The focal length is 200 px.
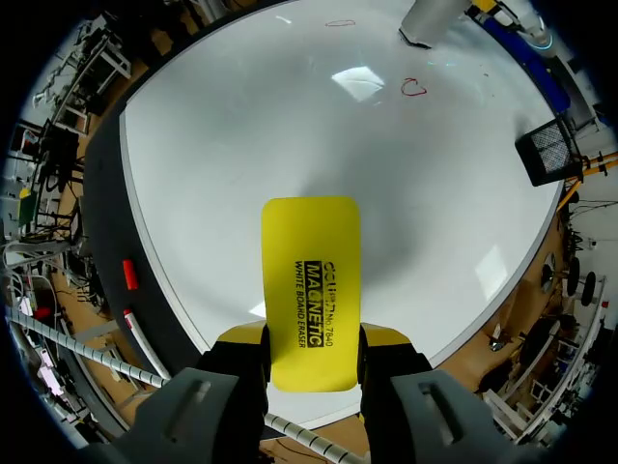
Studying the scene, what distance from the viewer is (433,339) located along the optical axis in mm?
161

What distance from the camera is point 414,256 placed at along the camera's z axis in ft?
0.539

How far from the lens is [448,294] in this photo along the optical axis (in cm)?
16.2

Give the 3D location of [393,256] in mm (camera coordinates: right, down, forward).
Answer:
(68, 17, 165)

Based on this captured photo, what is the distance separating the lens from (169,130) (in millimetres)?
181

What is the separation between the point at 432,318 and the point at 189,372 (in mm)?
196

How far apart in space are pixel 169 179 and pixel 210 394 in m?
0.219

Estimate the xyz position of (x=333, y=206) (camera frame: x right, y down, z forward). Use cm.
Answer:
(0.9, -1.4, 9.3)

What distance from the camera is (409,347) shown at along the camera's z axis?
69 mm

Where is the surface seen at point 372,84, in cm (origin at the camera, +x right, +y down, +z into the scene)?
(6.3, -16.5, 16.9)

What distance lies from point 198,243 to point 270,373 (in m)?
0.142

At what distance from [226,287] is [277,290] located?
0.352 ft

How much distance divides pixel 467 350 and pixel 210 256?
0.306 meters

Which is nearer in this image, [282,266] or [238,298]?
[282,266]

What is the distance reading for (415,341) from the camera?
0.162m

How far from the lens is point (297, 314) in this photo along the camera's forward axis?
88 millimetres

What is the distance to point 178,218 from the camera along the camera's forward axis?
17.6 centimetres

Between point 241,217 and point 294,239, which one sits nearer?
point 294,239

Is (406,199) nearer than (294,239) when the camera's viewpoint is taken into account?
No

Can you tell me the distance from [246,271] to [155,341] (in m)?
0.187

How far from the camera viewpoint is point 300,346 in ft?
0.283
